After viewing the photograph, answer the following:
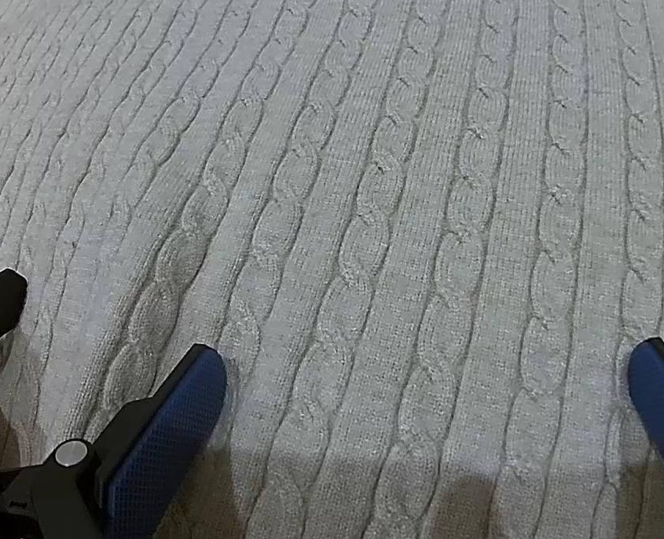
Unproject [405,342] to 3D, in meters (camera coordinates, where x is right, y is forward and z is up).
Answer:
(0.016, 0.107, -0.016)

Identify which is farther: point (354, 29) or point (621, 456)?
point (354, 29)

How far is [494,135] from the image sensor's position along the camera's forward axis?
12.6cm

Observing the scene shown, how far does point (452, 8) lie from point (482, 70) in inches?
1.45

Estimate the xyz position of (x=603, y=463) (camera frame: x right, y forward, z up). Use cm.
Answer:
(5.5, 8.6, -4.4)

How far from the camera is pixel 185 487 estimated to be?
10.2cm

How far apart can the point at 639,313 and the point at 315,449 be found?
81mm

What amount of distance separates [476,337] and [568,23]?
0.120 m

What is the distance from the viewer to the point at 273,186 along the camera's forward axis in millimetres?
132

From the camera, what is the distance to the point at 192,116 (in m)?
0.149

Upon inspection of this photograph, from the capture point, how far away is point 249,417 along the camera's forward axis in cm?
10.6

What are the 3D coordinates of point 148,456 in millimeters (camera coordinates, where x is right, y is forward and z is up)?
(-35, 81, -35)

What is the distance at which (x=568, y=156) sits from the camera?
0.118 m

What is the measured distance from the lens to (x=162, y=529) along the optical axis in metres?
0.098

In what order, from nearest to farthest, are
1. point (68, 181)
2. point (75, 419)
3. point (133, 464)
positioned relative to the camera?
point (133, 464), point (75, 419), point (68, 181)

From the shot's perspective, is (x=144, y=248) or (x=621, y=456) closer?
(x=621, y=456)

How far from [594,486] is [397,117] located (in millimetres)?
110

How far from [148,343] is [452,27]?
0.455ft

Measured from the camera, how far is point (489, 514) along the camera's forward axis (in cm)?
8.7

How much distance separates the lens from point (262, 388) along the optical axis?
0.109 m

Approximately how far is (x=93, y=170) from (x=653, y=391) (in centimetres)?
17.0

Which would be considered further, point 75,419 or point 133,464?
point 75,419

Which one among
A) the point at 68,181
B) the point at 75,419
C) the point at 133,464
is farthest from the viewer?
the point at 68,181
